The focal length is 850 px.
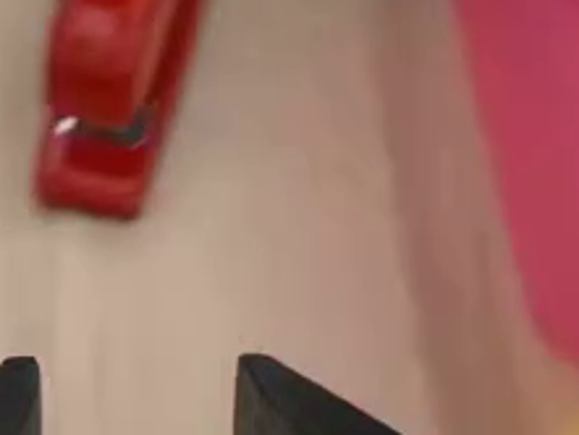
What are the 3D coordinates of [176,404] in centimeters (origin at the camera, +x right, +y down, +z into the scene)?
(-3.4, 5.5, 25.1)

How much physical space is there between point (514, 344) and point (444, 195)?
53 millimetres

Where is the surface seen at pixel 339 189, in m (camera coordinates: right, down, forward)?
(0.014, -0.009, 0.296)

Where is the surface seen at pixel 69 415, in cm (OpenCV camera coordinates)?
(-6.5, 5.9, 24.4)

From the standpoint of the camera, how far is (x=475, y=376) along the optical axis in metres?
0.27

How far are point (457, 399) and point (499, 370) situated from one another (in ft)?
0.05

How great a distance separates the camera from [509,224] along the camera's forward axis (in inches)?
11.81

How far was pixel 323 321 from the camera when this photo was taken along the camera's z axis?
27.2 cm

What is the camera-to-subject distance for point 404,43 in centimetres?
33.1

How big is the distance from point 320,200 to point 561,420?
0.313 feet

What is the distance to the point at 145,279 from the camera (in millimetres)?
269

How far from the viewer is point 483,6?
31.6 centimetres

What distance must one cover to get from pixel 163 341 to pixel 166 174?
6.1cm

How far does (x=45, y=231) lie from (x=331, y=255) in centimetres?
9.2

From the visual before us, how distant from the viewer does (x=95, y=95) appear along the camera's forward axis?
247 millimetres

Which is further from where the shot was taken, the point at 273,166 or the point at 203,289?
the point at 273,166

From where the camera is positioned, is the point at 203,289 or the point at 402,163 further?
the point at 402,163

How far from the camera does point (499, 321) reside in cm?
28.2

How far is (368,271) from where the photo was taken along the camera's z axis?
11.15 inches

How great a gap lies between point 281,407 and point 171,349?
0.17 m
